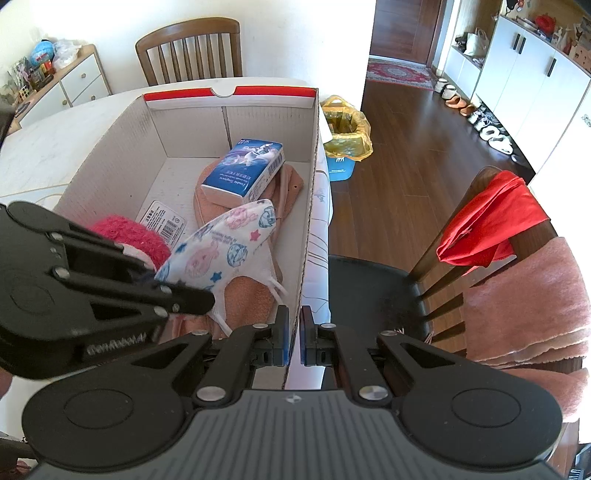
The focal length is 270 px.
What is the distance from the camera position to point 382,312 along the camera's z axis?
1.921 ft

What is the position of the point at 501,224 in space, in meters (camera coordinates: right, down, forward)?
(0.298, -0.032, 0.314)

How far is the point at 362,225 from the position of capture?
118.5 cm

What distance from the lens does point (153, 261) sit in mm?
201

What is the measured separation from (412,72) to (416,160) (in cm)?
144.2

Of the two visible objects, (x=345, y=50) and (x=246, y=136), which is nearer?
(x=246, y=136)

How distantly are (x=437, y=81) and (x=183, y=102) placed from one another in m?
2.673

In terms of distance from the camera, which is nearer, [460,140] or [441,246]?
[441,246]

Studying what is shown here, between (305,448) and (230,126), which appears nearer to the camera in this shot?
(305,448)

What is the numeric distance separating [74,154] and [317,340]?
54.9 centimetres

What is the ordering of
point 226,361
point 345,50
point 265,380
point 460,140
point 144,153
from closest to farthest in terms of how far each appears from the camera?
point 226,361, point 265,380, point 144,153, point 345,50, point 460,140

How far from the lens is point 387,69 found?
2075 mm

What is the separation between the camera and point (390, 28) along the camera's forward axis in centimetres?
193.5

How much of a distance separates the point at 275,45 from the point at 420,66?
213.4cm

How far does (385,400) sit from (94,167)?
28.5 centimetres

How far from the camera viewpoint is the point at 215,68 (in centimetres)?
95.9

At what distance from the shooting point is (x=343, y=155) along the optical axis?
1.131 metres

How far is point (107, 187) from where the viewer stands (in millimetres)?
231

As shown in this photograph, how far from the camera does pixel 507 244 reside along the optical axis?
0.332m

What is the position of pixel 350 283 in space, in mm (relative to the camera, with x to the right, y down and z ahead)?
(129, 82, 619)

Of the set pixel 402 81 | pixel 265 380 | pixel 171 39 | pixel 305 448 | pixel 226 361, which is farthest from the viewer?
pixel 402 81

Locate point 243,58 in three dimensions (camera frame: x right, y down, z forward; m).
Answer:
(-0.219, -0.831, 1.002)

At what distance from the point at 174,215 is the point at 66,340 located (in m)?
0.229
